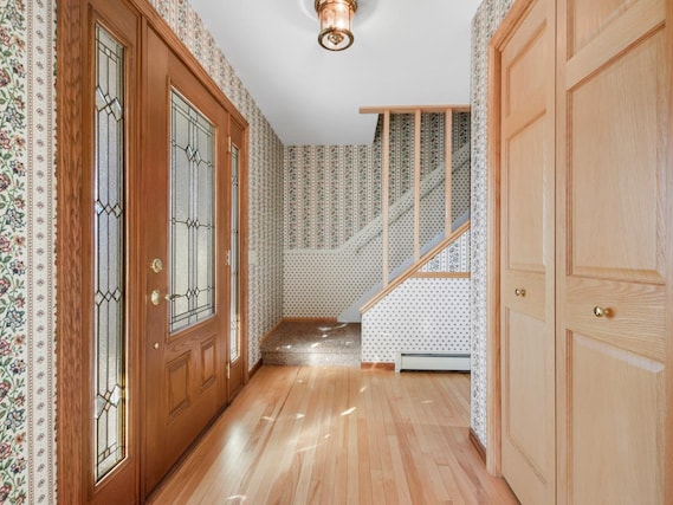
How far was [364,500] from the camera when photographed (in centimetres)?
164

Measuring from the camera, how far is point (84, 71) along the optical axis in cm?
125

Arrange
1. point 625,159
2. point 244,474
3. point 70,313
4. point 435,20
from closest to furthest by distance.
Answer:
point 625,159 → point 70,313 → point 244,474 → point 435,20

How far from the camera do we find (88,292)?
4.16 feet

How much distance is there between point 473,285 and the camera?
223cm

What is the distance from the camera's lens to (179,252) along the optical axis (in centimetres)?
200

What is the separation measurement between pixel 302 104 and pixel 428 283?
2.18 m

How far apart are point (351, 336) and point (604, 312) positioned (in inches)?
131

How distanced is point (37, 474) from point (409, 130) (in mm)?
5133

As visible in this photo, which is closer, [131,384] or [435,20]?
[131,384]

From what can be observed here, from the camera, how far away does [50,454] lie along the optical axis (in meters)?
1.12

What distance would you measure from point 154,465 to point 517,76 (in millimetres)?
2574

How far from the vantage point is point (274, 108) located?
11.7ft

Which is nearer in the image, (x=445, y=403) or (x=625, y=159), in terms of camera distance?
(x=625, y=159)

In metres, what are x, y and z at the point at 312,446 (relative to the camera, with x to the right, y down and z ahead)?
(-0.14, 1.16, 2.09)

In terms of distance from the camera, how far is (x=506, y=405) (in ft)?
5.71

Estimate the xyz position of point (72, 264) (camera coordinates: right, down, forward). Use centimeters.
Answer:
(-90, 4, 119)

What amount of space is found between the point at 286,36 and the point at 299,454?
262cm

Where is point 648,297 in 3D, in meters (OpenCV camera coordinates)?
(0.79, 0.11, 0.89)

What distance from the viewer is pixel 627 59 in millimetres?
972

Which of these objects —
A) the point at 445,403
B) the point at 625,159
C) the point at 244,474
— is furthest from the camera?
the point at 445,403

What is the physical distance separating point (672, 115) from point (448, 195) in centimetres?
283

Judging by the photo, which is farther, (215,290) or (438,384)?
(438,384)
